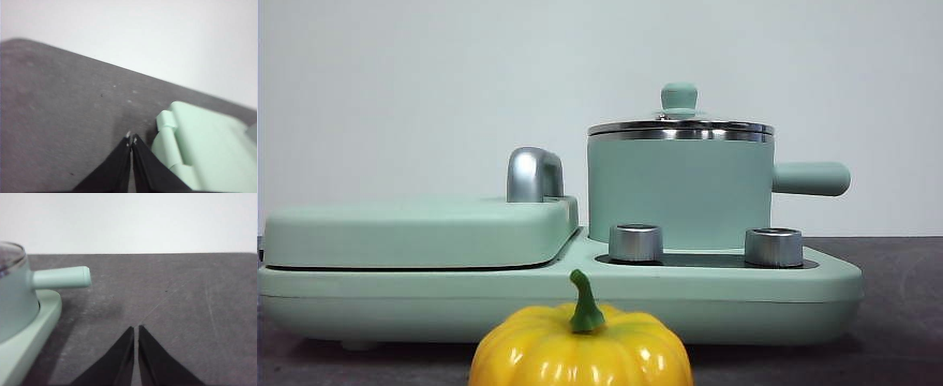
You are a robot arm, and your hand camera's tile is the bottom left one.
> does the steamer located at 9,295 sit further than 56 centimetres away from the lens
No
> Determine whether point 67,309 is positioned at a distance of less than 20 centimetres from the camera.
No
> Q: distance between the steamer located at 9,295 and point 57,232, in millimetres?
525
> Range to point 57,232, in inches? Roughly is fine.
28
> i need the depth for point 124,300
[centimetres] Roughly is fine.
43
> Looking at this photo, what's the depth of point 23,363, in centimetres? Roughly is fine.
23
